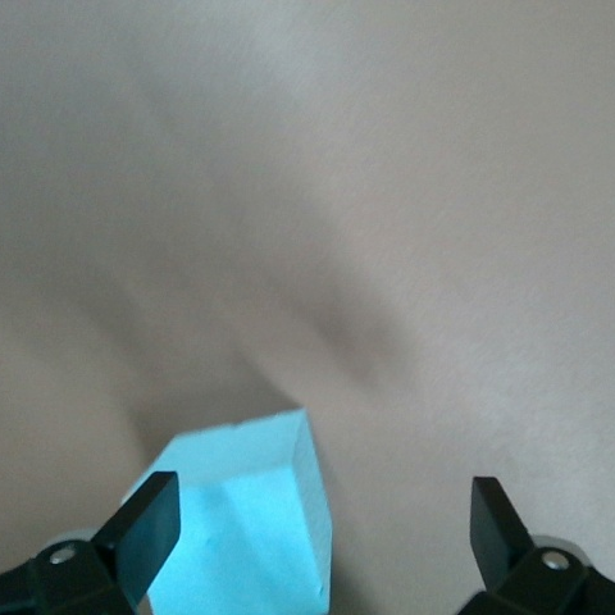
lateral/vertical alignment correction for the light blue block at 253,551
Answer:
left by 2.5 centimetres, down by 1.9 centimetres
